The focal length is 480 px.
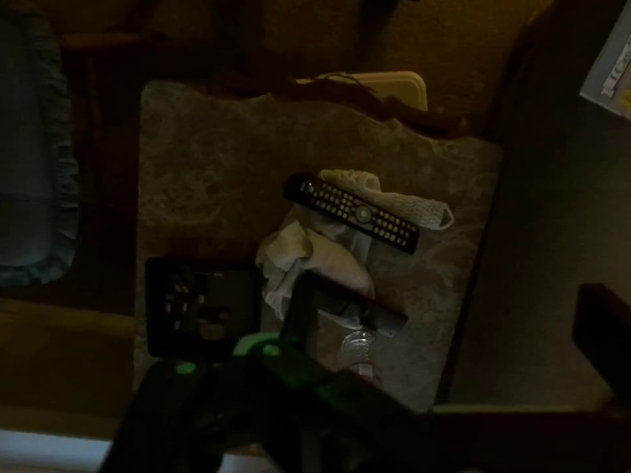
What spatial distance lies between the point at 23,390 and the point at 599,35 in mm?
1328

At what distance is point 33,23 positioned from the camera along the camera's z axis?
0.812 metres

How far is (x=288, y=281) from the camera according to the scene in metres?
0.729

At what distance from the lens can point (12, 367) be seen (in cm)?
127.0

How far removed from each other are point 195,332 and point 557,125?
0.630 metres

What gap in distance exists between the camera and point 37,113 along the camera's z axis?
33.03 inches

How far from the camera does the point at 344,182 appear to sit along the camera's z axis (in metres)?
0.701

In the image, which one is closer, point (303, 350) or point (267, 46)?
point (303, 350)

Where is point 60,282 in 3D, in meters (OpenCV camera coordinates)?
(-0.727, 0.131, 1.453)

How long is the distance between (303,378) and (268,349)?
1.6 cm

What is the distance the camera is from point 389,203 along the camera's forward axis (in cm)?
71.4

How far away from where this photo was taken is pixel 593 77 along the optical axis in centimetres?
53.2

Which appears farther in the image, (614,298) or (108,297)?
(108,297)

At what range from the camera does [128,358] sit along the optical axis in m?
1.323

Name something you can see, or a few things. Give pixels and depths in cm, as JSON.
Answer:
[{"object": "black tray", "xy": [243, 289], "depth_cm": 78.4}, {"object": "table", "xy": [198, 181], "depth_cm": 74.1}, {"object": "white cloth", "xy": [328, 259], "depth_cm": 68.8}]

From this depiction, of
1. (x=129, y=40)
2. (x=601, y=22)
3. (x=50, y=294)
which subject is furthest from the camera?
(x=50, y=294)

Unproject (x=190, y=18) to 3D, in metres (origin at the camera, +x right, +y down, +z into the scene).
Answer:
(-0.298, -0.526, 1.195)

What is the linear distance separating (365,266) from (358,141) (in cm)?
19.8
